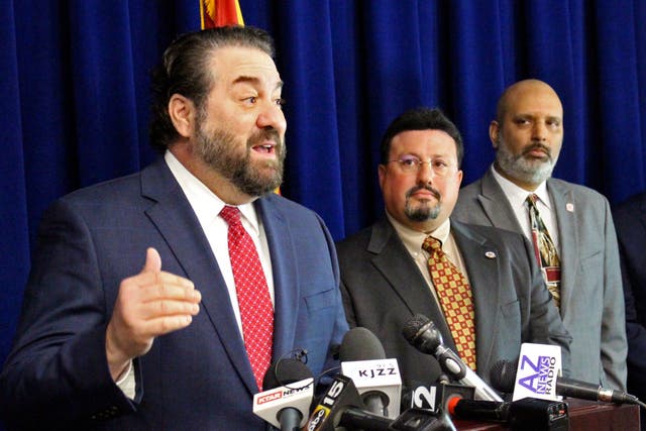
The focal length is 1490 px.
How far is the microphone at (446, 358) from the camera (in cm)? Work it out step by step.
Opposite edges: (413, 316), (491, 401)
Physical span parallel to the image plane ≈ 15.5 cm
Span in the image = sqrt((491 - 413)^2 + (401 - 316)^2) = 115 px
Depth = focal length * physical span / span in the image = 1490 * 15.5 / 115 = 200.8 cm
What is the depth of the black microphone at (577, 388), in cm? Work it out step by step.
Opposite edges: (490, 372), (645, 408)
Physical span parallel to the image plane ≈ 22.0 cm
Span in the image = sqrt((645 - 490)^2 + (408 - 372)^2) = 159 px
Depth = focal length * physical span / span in the image = 1490 * 22.0 / 159 = 206.2 cm
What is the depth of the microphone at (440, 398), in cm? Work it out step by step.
Opposite edges: (402, 396), (474, 396)
Physical span parallel to the image plane ≈ 9.5 cm
Span in the image = 474 - 402 = 72 px
Depth = focal length * physical span / span in the image = 1490 * 9.5 / 72 = 196.6 cm
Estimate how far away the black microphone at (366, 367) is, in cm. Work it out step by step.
Opposite edges: (345, 334), (400, 413)
Physical span parallel to the image plane ≈ 12.2 cm
Span in the image = sqrt((400 - 345)^2 + (413 - 334)^2) = 96 px
Depth = focal length * physical span / span in the image = 1490 * 12.2 / 96 = 189.4 cm
